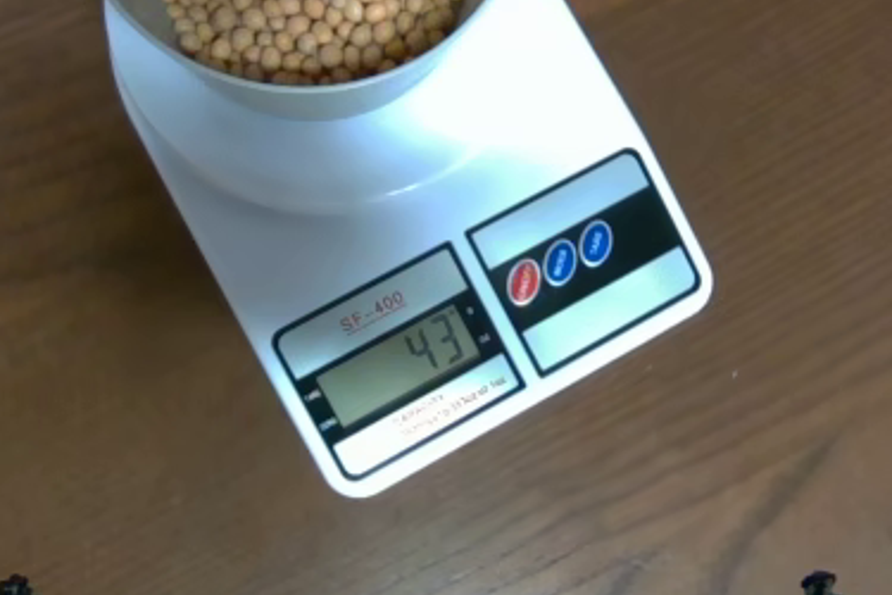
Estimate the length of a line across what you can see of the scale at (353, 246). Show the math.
Real size ≈ 15.0 cm
Edge pixels: (209, 263), (596, 57)
Size in the image = √((596 − 209)² + (263 − 57)²) = 438 px
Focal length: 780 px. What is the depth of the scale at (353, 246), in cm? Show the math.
Depth = focal length × real size ÷ size in the image = 780 × 15.0 ÷ 438 = 26.7 cm
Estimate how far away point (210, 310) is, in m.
0.270
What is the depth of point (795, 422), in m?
0.283
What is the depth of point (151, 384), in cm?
26.6
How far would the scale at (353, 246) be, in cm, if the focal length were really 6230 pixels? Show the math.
Depth = focal length × real size ÷ size in the image = 6230 × 15.0 ÷ 438 = 213.4 cm
